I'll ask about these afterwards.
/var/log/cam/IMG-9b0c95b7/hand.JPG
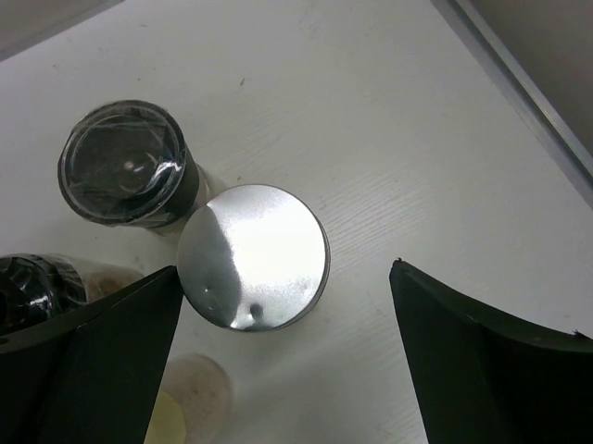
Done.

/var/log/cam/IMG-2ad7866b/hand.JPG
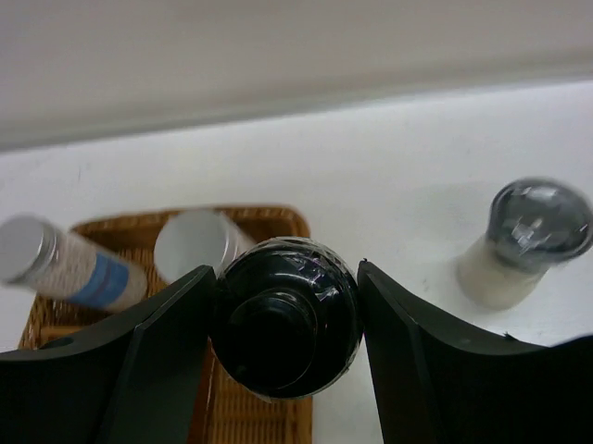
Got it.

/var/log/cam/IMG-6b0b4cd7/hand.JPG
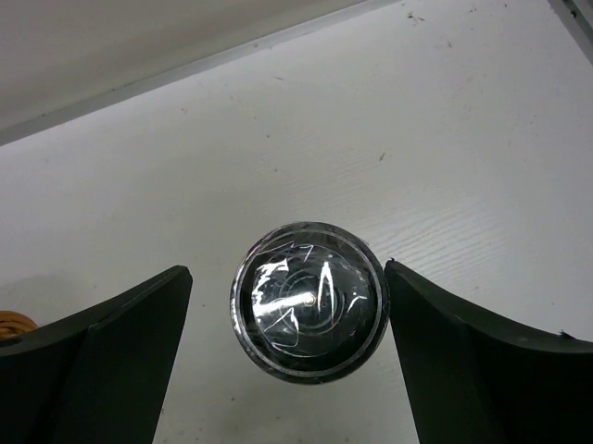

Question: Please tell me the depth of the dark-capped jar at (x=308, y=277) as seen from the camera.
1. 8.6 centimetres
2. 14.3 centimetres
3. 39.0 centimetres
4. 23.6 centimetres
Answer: 2

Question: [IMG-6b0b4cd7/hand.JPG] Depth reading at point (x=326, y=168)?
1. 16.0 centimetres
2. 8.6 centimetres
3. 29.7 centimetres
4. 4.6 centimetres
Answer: 3

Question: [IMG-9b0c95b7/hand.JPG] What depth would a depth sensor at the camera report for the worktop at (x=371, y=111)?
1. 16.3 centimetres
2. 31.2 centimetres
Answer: 2

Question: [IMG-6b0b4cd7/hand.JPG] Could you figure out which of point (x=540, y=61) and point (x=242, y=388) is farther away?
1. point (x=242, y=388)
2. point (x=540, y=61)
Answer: 2

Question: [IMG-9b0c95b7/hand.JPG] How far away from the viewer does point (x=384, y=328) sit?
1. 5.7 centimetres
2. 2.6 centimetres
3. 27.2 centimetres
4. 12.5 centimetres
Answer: 3

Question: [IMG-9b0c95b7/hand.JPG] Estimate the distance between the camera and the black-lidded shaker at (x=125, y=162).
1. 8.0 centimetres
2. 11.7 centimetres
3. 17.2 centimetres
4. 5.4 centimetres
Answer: 3

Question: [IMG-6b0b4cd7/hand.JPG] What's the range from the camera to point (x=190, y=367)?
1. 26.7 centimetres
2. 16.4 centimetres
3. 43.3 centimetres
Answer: 1

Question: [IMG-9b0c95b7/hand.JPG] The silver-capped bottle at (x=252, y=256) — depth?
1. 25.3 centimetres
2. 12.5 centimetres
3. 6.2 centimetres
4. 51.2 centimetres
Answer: 2

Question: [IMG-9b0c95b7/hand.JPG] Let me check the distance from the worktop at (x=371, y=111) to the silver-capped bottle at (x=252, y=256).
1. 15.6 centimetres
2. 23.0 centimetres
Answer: 2

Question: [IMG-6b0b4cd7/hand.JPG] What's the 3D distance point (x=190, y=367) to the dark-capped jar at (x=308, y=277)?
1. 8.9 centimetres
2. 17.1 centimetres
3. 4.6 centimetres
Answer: 2

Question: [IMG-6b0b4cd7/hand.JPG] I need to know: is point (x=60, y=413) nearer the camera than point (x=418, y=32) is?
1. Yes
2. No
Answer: 1

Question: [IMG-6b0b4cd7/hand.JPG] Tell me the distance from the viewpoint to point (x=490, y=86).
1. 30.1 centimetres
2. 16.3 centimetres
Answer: 1

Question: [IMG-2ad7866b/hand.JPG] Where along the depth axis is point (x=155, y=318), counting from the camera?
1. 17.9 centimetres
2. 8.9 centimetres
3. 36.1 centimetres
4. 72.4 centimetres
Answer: 2

